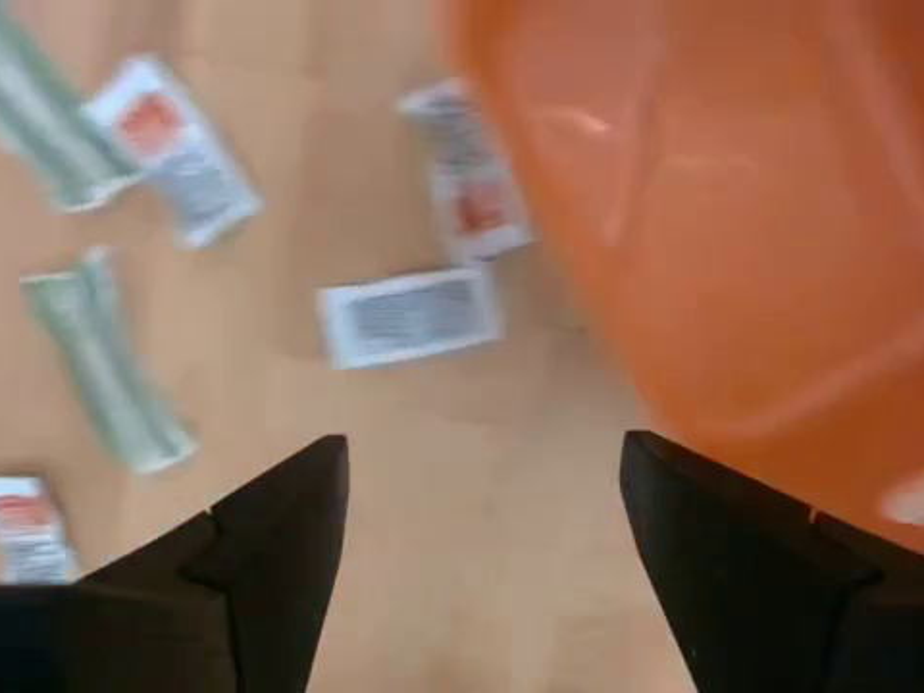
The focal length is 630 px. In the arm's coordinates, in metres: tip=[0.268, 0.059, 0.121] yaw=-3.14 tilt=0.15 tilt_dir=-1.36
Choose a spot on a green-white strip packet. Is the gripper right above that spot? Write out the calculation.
Green-white strip packet: pixel (76, 297)
Spot straight below the gripper: (462, 330)
Error right in the picture ≈ -0.142 m
Error up in the picture ≈ 0.011 m
Picture right, in the arm's axes = (cos(yaw), sin(yaw)) = (cos(-3.14), sin(-3.14)) = (-1.000, -0.002)
Picture up, in the arm's axes = (-sin(yaw), cos(yaw)) = (0.002, -1.000)
Move = error right × picture right + error up × picture up = -0.142 × (-1.000, -0.002) + 0.011 × (0.002, -1.000) = (0.142, -0.011) m
Goal = tip + move = (0.268, 0.059) + (0.142, -0.011) = (0.410, 0.048) m
Length of the move = √(0.142² + (-0.011)²) = 0.142 m
Lined up (within 0.02 m)? 0.142 ≥ 0.02, so no
